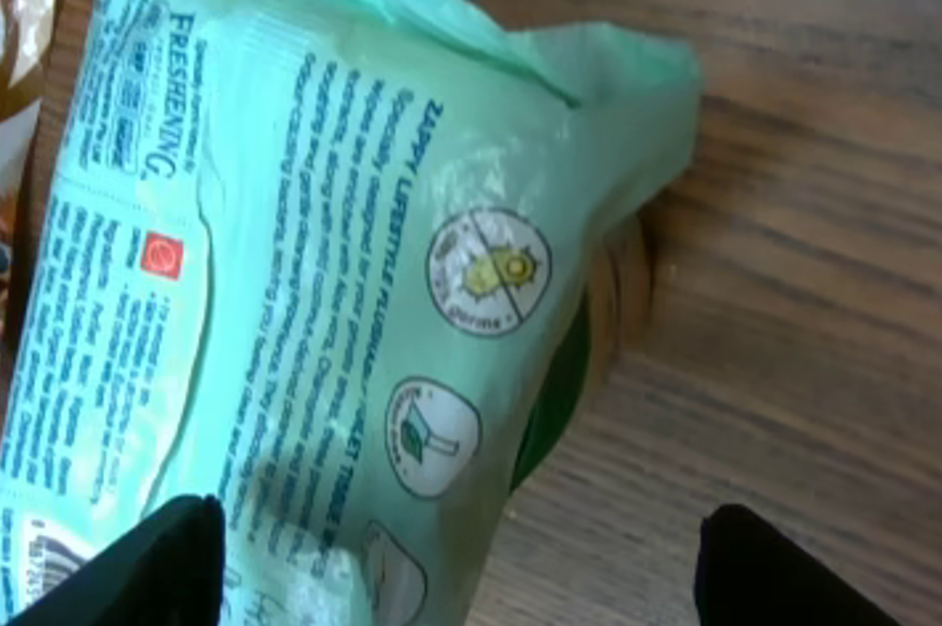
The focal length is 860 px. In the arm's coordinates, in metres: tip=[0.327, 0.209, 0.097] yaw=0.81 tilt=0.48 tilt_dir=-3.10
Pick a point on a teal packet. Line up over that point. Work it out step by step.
Teal packet: pixel (354, 165)
Spot straight below the gripper: (465, 545)
Error right in the image ≈ -0.012 m
Error up in the image ≈ 0.041 m
Image right, in the arm's axes = (cos(yaw), sin(yaw)) = (cos(0.81), sin(0.81)) = (0.689, 0.724)
Image up, in the arm's axes = (-sin(yaw), cos(yaw)) = (-0.724, 0.689)
Move = error right · image right + error up · image up = -0.012 · (0.689, 0.724) + 0.041 · (-0.724, 0.689) = (-0.038, 0.020) m
Target = tip + move = (0.327, 0.209) + (-0.038, 0.020) = (0.289, 0.229) m
Distance to move = √((-0.038)² + 0.020²) = 0.043 m
Already lined up (within 0.02 m)? 0.043 ≥ 0.02, so no
